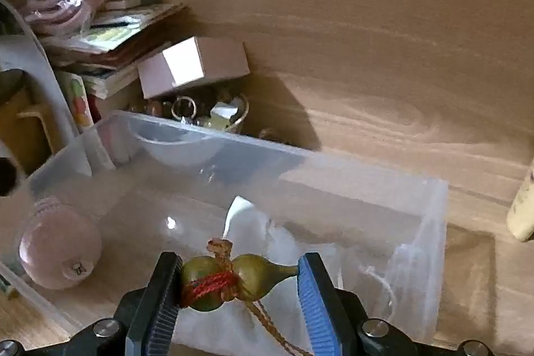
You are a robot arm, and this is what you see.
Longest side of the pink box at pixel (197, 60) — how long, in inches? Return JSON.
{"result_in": 3.6}
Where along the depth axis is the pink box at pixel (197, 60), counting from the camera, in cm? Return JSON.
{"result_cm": 24.2}
